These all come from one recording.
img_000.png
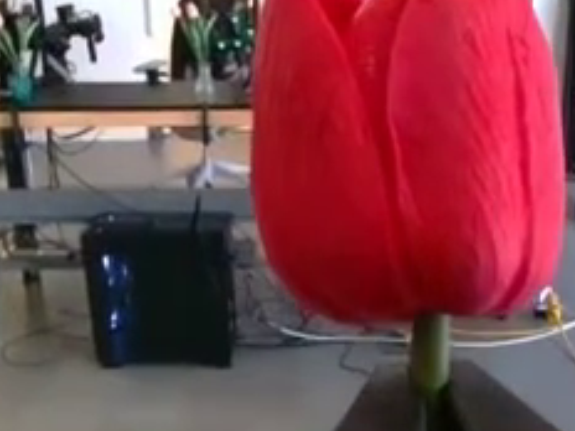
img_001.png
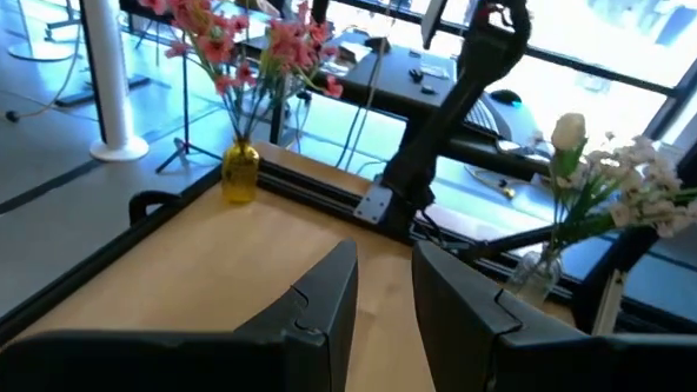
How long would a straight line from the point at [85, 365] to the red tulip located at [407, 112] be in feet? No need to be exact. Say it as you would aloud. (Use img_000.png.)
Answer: ten feet
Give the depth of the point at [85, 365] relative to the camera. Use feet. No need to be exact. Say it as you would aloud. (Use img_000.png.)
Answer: nine feet
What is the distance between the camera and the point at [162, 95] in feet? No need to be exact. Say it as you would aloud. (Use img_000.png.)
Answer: ten feet
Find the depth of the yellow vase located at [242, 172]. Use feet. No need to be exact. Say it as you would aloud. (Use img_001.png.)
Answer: two feet
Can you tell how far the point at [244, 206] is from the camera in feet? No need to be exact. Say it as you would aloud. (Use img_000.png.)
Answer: ten feet
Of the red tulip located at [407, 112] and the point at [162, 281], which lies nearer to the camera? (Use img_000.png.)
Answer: the red tulip located at [407, 112]
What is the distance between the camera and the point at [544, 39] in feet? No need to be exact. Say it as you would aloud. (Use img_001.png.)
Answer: ten feet
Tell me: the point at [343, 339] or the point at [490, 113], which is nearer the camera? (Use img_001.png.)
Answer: the point at [343, 339]
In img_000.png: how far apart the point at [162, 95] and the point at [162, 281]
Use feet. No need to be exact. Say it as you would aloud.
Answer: two feet
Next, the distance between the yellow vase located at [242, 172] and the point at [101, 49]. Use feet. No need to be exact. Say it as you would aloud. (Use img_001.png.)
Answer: five feet
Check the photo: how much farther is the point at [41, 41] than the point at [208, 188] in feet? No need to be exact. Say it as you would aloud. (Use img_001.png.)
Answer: eight feet
